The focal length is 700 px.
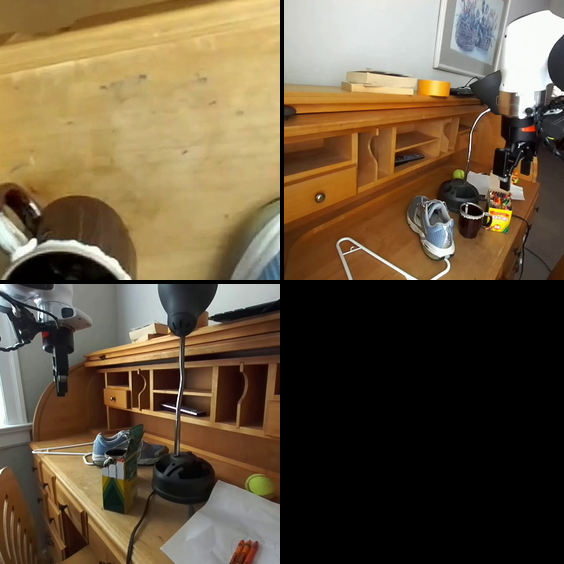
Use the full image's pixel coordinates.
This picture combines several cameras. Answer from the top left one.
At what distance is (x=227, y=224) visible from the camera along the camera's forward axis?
436 millimetres

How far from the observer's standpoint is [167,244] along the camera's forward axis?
1.446ft

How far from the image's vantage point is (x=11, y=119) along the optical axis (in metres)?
0.419

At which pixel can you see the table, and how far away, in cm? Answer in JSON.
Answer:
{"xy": [261, 81], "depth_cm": 41.1}

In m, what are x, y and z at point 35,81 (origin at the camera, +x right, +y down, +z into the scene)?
(-0.062, -0.034, 0.412)

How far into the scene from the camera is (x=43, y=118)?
41.8cm

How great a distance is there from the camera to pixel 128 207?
434mm

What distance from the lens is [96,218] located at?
0.389m

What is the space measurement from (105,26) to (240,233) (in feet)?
0.484

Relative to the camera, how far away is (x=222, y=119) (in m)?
0.417

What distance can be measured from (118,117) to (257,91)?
0.079m

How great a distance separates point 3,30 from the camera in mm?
763

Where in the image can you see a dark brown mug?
(91,229)

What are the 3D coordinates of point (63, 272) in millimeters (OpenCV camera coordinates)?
(-41, 72, 378)
